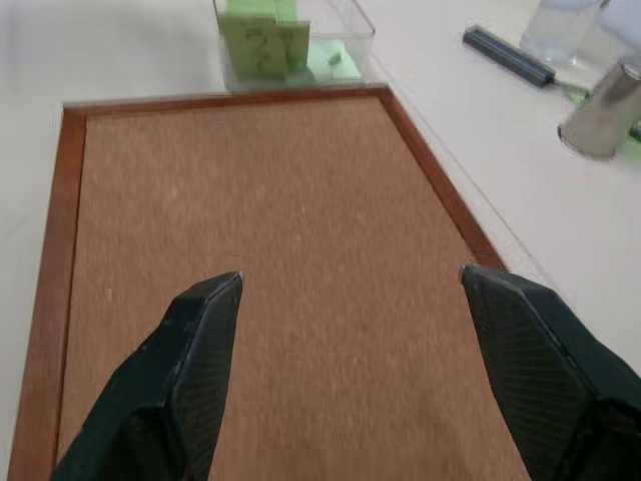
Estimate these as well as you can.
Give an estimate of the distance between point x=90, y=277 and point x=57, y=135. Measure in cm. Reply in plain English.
The vector from point x=90, y=277 to point x=57, y=135 has a length of 14.9 cm.
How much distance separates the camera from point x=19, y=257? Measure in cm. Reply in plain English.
The z-distance from the camera to point x=19, y=257 is 24.0 cm.
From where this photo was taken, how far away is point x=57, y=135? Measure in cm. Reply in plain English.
The image puts point x=57, y=135 at a depth of 30.8 cm.
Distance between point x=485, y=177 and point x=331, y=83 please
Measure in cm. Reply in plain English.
The segment joining point x=485, y=177 and point x=331, y=83 has a length of 17.2 cm.
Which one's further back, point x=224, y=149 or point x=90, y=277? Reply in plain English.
Comparing point x=224, y=149 with point x=90, y=277, the object at greater depth is point x=224, y=149.
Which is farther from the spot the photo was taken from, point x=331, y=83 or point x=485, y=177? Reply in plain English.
Looking at point x=331, y=83 and point x=485, y=177, the one further back is point x=331, y=83.
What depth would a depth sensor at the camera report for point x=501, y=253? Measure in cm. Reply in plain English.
In camera coordinates, point x=501, y=253 has a depth of 28.2 cm.
